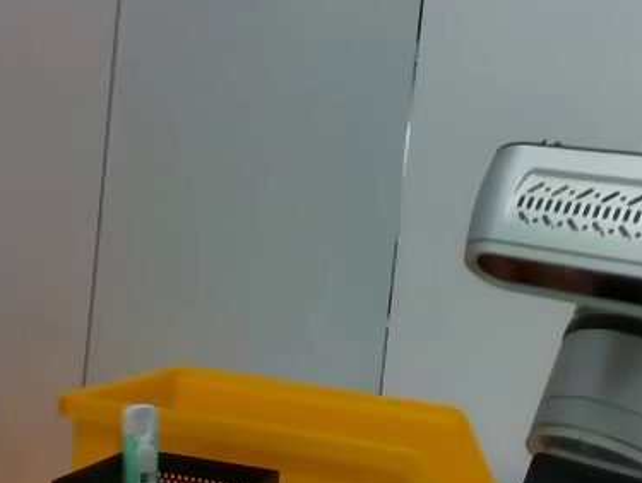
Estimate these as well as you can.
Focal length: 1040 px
Which is at a greater distance from the camera, pixel (550,74) or pixel (110,83)?
Answer:
pixel (550,74)
Which is at a greater distance from the camera, pixel (297,232) or pixel (237,391)?
Answer:
pixel (297,232)
Which is at a greater distance from the camera, pixel (370,449) or pixel (567,309)?
Answer:
pixel (567,309)
Checking: how far is pixel (351,65) from my camera right now?
Answer:
895 mm
Kindly provide the distance between pixel (351,65) and pixel (297,232).
Answer:
157 mm
